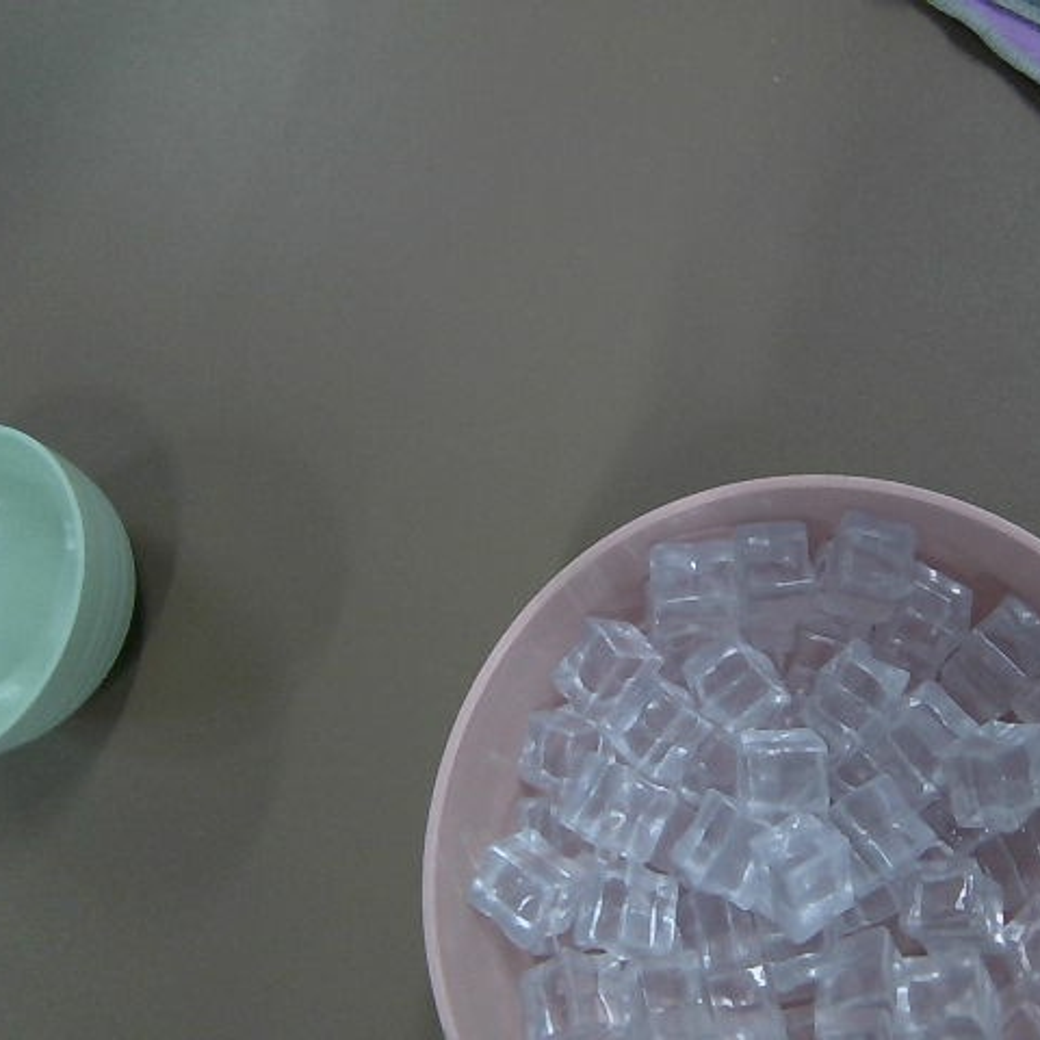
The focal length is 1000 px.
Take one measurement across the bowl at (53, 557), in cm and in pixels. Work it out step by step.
Actual size ≈ 10.4 cm
Opposite edges: (54, 453), (54, 726)
Size in the image = 726 - 453 = 273 px
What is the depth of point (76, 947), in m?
0.399
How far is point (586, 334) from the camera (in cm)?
40.0
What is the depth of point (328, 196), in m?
0.448
